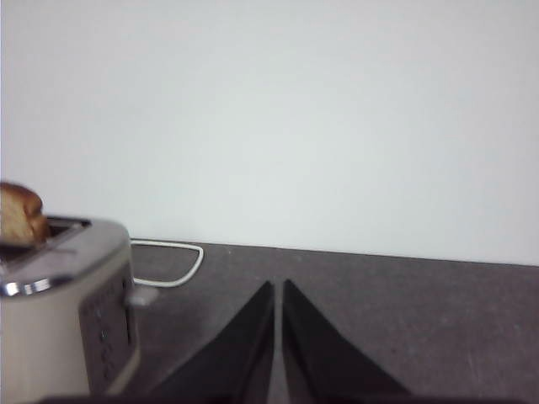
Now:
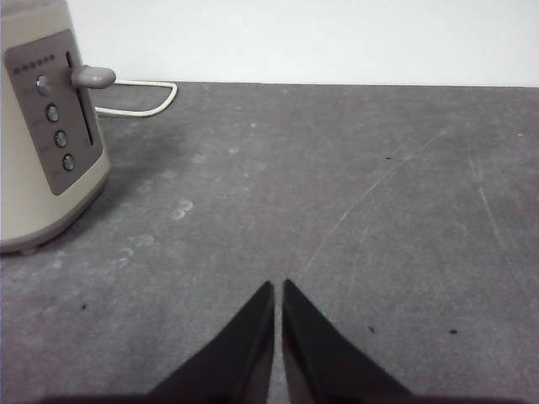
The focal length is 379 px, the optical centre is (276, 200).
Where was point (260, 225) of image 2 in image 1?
out of view
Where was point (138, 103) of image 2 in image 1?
[168, 270]
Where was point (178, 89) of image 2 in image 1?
[205, 253]
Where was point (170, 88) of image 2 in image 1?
[197, 252]
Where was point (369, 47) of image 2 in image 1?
[374, 224]
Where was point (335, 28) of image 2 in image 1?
[344, 208]
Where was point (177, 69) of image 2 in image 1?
[205, 232]
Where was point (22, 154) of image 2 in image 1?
[75, 376]
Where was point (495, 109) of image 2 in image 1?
[493, 291]
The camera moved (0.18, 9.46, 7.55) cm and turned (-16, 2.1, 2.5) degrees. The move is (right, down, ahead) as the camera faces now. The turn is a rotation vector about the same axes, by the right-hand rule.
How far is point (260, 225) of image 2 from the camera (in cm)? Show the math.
Match in image 1: out of view, so can't triangulate
Estimated depth ~ 34.3 cm
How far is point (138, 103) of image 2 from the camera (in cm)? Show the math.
Match in image 1: (168, 270)
Lens distortion: small
Corrected for the turn = (168, 270) rotated by (16, -2.1, -2.5) degrees = (155, 168)
Parallax in y = 168 - 103 = 65 px
Pixels from centre = 168 - 200 = -32 px
Depth = (focal length * move down - pixels from centre * move ahead) / parallax = (379 * 9.46 - (-32) * 7.55) / 65 = (3585.34 - (-241.6)) / 65 = 3826.94 / 65 = 58.9 cm
